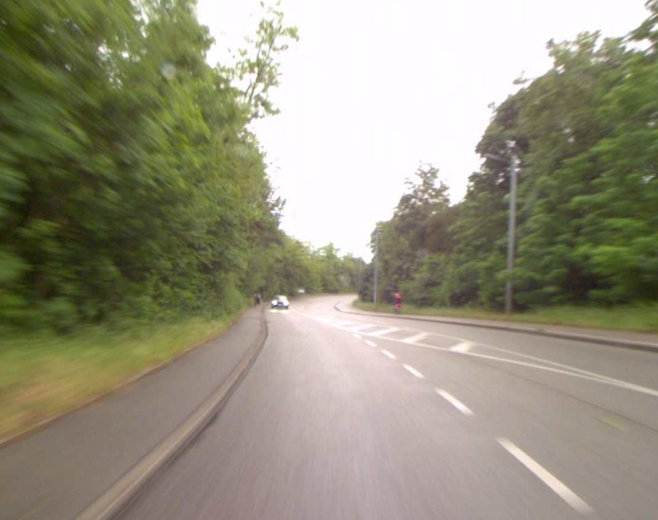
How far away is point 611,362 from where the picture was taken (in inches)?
446

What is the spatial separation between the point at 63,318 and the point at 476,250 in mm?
35308

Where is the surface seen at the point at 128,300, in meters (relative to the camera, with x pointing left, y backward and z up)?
(4.91, -13.95, -1.04)

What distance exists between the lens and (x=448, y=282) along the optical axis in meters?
42.4

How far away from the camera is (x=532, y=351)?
1376 centimetres

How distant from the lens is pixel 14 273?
26.5 feet

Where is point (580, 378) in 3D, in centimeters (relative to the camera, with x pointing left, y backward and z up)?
(-447, -959, -208)

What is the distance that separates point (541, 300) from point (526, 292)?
2184 millimetres

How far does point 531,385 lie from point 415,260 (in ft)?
168

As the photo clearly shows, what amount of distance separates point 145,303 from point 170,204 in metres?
3.16

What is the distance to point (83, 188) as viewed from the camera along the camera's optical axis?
9.61 meters

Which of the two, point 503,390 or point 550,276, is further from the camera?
point 550,276

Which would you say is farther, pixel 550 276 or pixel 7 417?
pixel 550 276

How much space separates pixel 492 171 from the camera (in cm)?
4202

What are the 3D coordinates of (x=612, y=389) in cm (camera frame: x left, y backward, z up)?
(-441, -840, -201)

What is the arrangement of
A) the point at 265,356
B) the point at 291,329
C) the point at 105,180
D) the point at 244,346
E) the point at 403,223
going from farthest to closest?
the point at 403,223, the point at 291,329, the point at 244,346, the point at 265,356, the point at 105,180

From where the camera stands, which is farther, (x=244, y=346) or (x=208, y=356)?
(x=244, y=346)

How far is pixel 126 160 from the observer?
10300 millimetres

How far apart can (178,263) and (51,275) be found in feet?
27.2

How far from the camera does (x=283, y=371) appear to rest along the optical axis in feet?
38.0

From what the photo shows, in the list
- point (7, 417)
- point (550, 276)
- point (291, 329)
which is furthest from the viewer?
point (550, 276)

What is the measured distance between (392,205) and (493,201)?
33.8m

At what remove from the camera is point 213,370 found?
10.7 metres
